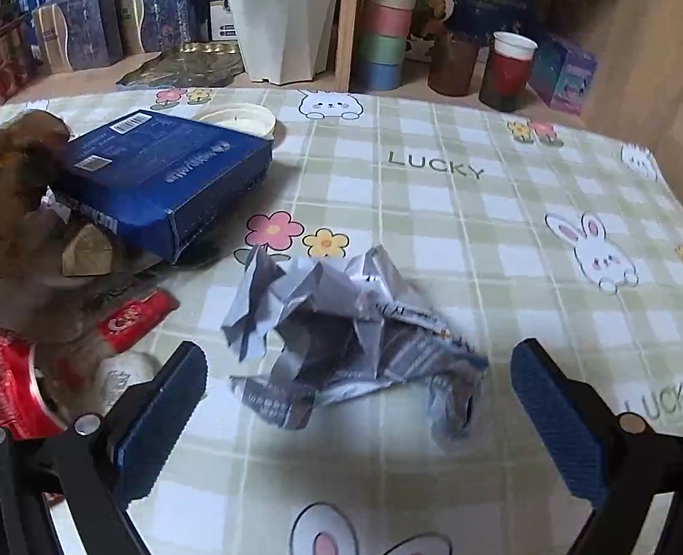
Q: I want to know how far the spot at (245, 149) is from the camera.
[A] 135 mm [B] 254 mm
A: B
Q: What's the depth of the spot at (514, 144) in this frame?
[A] 194 mm [B] 378 mm
A: B
Q: Which is further off, the spot at (76, 297) or the spot at (311, 71)?
[A] the spot at (76, 297) [B] the spot at (311, 71)
A: B
Q: Which is closer to the camera if you compare the spot at (319, 195) and the spot at (346, 433)?
[A] the spot at (346, 433) [B] the spot at (319, 195)
A: A
Q: I need to know if the spot at (590, 410) is closer than 120 mm to the camera.
[A] No [B] Yes
A: B
Q: Work out how far the spot at (76, 297) is from the spot at (590, 410).
[A] 472 mm [B] 258 mm [C] 864 mm [D] 1581 mm
A: B
